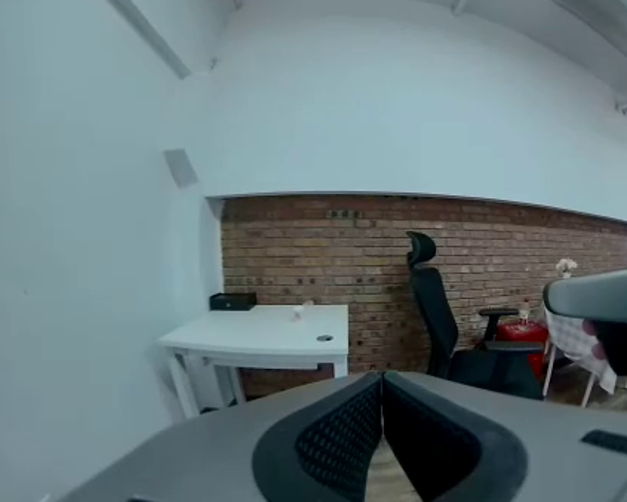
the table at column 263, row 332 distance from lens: 96.9 cm
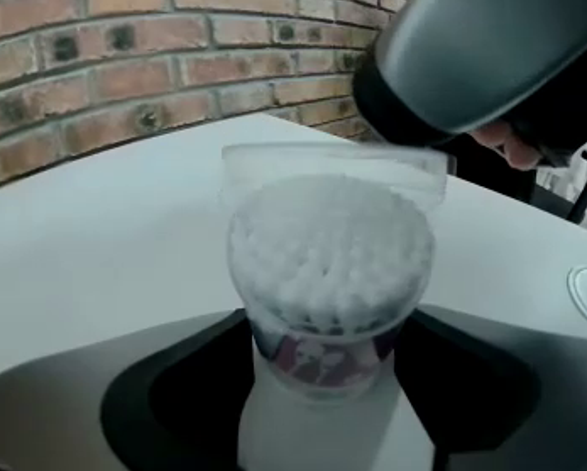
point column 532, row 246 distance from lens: 14.8 cm
